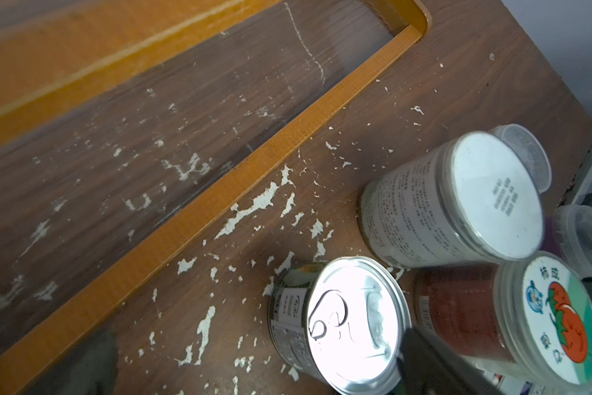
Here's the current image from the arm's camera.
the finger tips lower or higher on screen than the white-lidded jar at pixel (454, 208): lower
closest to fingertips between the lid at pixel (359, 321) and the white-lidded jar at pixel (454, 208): the lid
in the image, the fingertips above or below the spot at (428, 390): above
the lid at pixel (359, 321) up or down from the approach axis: down
